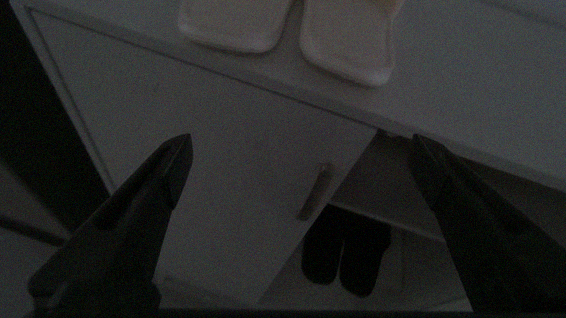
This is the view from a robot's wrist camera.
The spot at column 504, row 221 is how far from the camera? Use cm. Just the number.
8.3
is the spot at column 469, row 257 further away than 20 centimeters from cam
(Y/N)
N
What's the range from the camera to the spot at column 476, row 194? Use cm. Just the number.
9.3
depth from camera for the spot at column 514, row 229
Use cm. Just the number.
8.1
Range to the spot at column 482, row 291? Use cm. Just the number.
8.4
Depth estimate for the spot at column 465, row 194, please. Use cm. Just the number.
9.4
